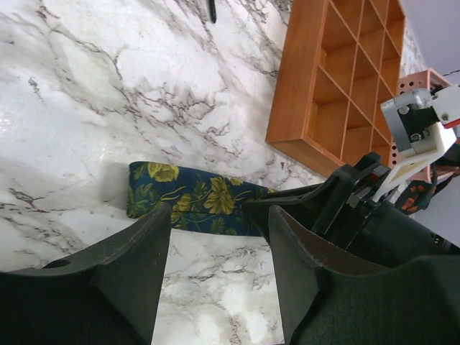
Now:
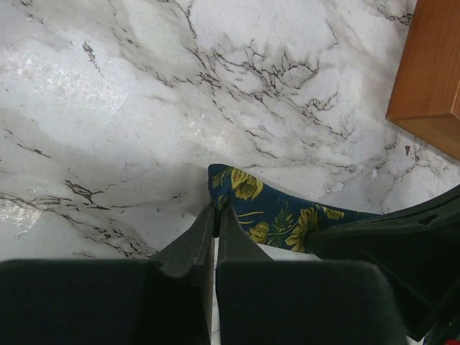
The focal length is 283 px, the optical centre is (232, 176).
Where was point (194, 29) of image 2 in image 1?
[120, 73]
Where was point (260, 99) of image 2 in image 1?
[172, 126]
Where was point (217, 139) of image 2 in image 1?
[139, 155]
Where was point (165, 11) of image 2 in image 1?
[97, 59]
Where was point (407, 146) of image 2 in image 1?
[282, 163]
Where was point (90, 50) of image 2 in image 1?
[34, 84]
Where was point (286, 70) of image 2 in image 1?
[190, 105]
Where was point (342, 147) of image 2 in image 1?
[235, 163]
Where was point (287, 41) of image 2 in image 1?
[191, 85]
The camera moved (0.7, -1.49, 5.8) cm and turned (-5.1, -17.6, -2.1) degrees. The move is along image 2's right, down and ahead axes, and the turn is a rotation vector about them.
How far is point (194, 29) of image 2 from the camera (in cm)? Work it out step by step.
Match in image 1: (120, 73)
Lens distortion: small
Without the rotation = (120, 73) rotated by (5.1, 17.6, 2.1) degrees = (214, 49)
Shift in x = 214 - 194 = 20 px
Pixels from centre = 214 - 232 = -18 px
Depth = (focal length · move right - pixels from centre · move ahead) / shift = (283 · 0.7 - (-18) · 5.8) / 20 = (198.1 - (-104.4)) / 20 = 302.5 / 20 = 15.1 cm
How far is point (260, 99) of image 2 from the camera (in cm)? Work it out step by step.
Match in image 1: (172, 126)
Lens distortion: small
Without the rotation = (172, 126) rotated by (5.1, 17.6, 2.1) degrees = (262, 100)
Shift in x = 262 - 260 = 2 px, too small to triangulate
Estimated depth ≈ 17.9 cm
